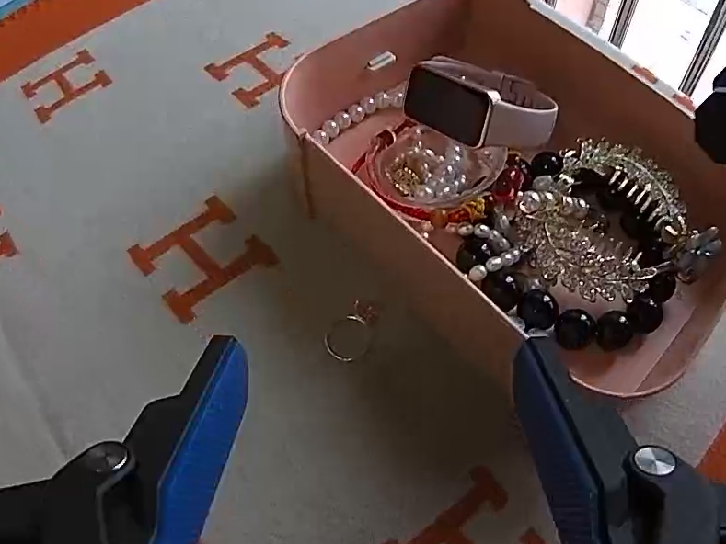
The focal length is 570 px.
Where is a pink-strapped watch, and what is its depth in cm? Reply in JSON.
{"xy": [480, 108], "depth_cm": 20.7}
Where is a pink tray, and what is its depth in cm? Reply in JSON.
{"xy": [476, 21], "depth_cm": 27.2}
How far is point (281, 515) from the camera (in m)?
0.161
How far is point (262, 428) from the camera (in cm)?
17.8
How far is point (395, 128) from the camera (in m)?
0.241
